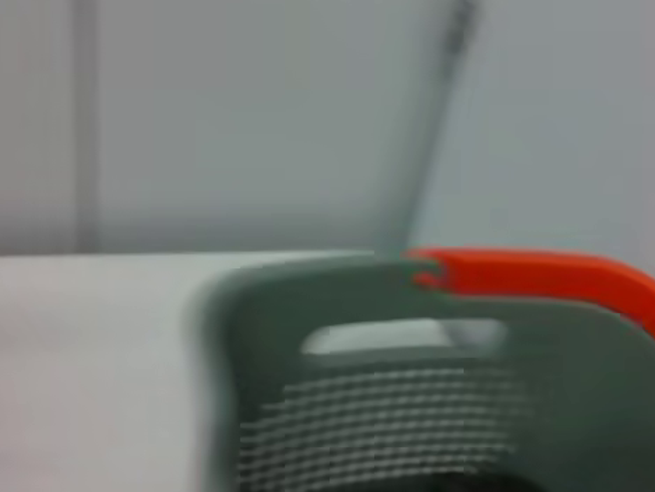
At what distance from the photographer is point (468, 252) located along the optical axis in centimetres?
41.5

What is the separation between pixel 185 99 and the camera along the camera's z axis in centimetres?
60.5

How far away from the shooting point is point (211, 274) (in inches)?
25.41

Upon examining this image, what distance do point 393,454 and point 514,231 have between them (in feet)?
0.61

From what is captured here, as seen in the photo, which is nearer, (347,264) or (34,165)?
(347,264)

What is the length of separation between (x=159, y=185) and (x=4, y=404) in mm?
199

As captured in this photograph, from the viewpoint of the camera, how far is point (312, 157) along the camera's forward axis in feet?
2.21

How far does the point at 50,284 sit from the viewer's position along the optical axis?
0.60m

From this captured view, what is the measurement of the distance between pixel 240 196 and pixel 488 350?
0.29 meters

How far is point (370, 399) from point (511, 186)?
204 millimetres

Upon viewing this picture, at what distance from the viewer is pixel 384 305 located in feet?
1.34

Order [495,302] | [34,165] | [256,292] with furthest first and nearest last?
1. [34,165]
2. [495,302]
3. [256,292]

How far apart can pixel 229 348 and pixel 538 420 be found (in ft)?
0.67

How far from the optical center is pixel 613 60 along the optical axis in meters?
0.47

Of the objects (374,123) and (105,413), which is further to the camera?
(374,123)

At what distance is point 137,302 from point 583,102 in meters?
0.33

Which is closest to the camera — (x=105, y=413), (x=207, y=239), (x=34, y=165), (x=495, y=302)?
(x=495, y=302)

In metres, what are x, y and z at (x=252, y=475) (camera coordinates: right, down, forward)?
(-0.039, 0.121, 0.450)

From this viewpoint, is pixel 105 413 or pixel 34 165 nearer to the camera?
pixel 105 413

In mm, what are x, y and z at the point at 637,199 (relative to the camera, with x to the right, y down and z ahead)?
(173, -26, 463)

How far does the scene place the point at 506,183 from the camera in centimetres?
58.1

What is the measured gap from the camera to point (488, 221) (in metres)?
0.61

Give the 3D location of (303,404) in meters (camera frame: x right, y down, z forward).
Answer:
(-0.012, 0.080, 0.430)
